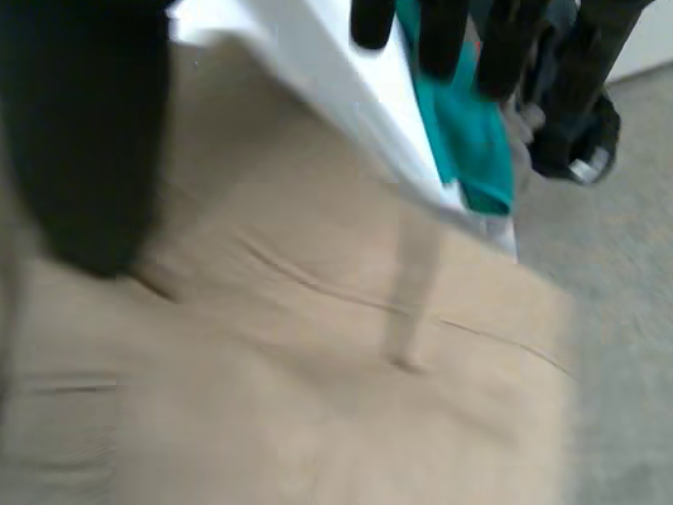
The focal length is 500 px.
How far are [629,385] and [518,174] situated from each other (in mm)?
300

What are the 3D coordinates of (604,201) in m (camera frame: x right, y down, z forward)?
(0.399, -0.076, 0.722)

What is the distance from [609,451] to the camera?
585 mm

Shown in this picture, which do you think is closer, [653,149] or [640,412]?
[640,412]

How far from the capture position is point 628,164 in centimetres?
72.5

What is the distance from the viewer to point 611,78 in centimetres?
78.2

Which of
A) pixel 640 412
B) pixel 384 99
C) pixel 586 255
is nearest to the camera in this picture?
pixel 384 99

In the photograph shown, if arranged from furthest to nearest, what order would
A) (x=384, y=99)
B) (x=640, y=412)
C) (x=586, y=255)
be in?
(x=586, y=255) > (x=640, y=412) > (x=384, y=99)

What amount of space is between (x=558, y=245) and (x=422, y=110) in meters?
0.38

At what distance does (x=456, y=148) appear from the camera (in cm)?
49.6

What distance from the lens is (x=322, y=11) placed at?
1.156ft

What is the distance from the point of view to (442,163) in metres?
0.49

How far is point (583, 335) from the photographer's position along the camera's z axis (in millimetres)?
657

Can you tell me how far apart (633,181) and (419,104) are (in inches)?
16.77

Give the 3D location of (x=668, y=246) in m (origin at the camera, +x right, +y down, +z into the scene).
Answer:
(0.444, -0.007, 0.644)

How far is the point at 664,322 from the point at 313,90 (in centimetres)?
55.0

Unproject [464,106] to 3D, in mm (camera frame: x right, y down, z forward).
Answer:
(127, -146, 489)

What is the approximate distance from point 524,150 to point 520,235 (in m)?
0.25

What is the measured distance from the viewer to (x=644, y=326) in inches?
24.42

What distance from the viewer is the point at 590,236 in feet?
2.33

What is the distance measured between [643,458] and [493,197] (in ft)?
1.17

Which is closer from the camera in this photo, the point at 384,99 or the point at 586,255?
the point at 384,99
